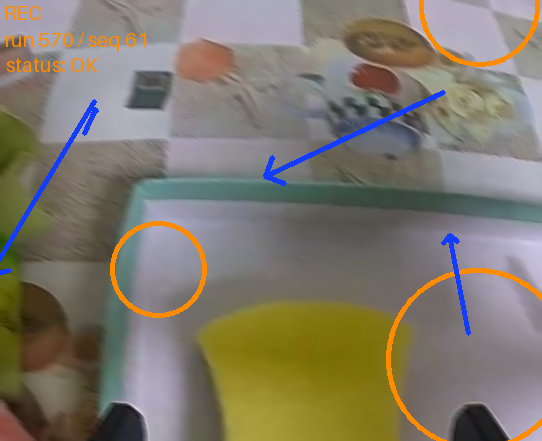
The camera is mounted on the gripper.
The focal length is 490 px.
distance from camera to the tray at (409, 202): 7.8 inches
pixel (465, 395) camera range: 7.3 inches
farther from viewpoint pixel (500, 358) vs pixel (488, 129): pixel (488, 129)
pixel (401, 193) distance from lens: 7.7 inches
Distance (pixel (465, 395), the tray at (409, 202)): 3.4 inches
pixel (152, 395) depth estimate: 7.0 inches
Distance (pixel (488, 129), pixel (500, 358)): 4.9 inches
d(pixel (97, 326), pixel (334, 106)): 6.0 inches
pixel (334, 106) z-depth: 9.5 inches
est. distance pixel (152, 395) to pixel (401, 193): 5.0 inches
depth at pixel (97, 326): 7.4 inches
